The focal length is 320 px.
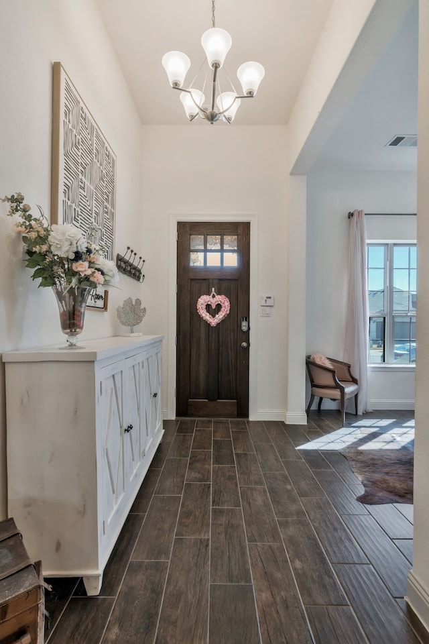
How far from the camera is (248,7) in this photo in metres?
2.30

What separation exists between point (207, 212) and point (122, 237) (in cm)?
120

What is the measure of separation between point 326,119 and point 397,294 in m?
2.78

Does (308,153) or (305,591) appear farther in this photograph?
(308,153)

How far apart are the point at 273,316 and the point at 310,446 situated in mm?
1468

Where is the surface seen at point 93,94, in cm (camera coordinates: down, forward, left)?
(-161, 224, 86)

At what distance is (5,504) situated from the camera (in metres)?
1.30

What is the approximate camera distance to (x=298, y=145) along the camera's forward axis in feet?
10.3

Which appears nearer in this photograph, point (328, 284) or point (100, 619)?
point (100, 619)

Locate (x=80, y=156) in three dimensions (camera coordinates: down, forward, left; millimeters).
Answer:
(-1024, 1957, 833)

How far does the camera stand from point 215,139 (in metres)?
3.70

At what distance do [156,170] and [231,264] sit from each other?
1422 mm

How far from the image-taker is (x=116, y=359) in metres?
1.64

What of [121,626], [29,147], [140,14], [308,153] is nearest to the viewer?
[121,626]

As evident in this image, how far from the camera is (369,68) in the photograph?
2.01 meters

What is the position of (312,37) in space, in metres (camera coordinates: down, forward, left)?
(-2.28, 2.53, -0.79)

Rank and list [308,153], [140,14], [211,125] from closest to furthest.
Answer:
[140,14], [308,153], [211,125]

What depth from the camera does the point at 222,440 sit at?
3076 mm

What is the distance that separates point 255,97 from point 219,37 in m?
1.66

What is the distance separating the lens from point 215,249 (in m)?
3.75

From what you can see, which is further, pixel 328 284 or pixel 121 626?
pixel 328 284

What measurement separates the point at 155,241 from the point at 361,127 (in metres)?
2.55

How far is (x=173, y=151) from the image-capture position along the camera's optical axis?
3.72 m
